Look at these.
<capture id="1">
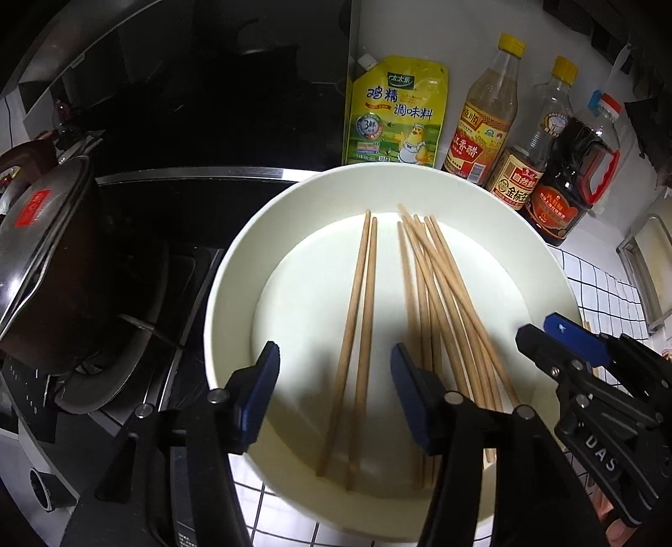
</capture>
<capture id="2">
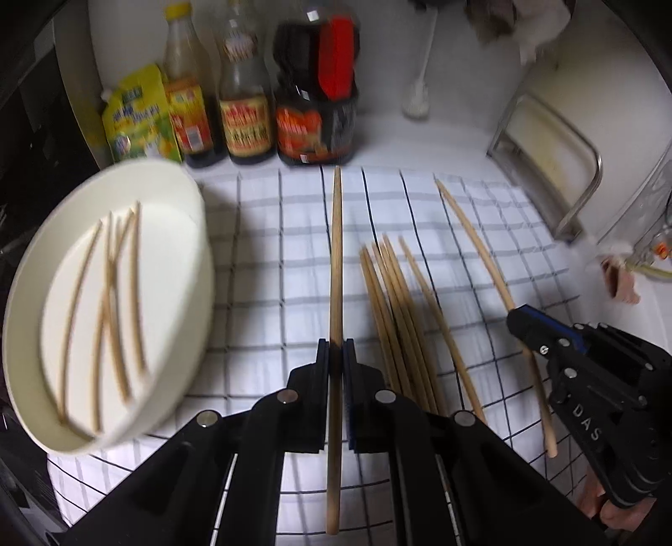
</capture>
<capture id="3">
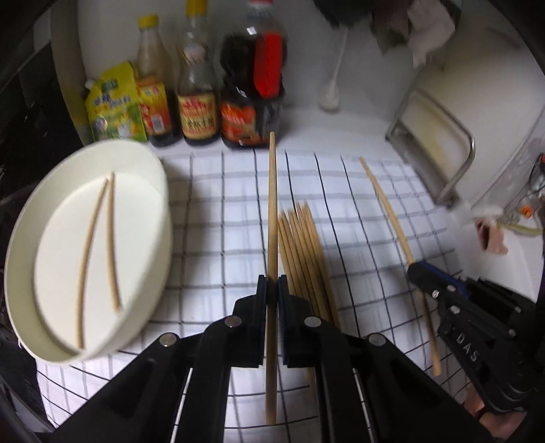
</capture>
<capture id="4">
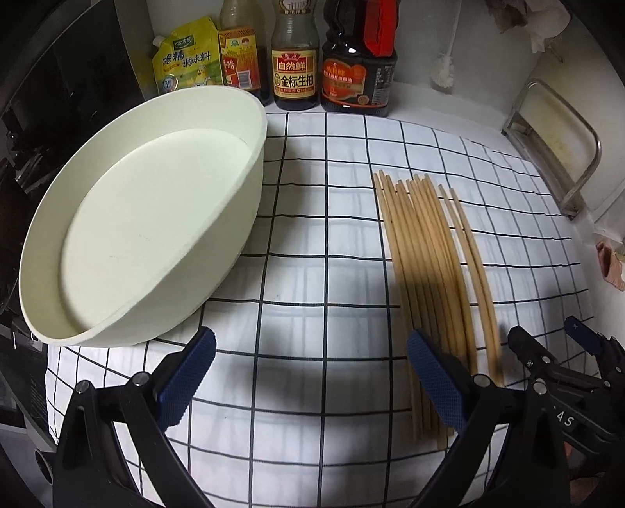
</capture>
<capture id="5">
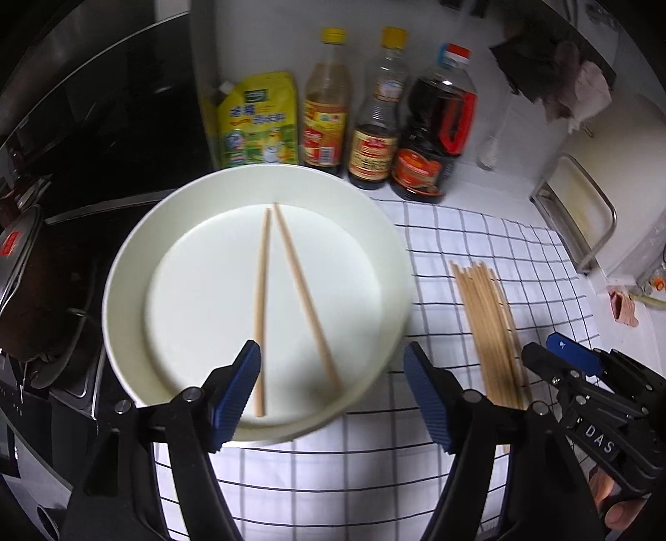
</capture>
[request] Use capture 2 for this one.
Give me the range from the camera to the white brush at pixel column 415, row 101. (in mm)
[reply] 302
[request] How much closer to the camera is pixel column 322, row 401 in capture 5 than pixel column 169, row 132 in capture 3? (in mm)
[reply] 104
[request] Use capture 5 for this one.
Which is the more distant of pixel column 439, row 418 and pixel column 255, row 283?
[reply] pixel column 255, row 283
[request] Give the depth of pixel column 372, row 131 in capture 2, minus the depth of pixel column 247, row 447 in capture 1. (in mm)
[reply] 285
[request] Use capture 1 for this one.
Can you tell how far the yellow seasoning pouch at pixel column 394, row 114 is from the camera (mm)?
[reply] 279
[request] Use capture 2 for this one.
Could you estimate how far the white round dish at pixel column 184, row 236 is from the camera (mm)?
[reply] 214
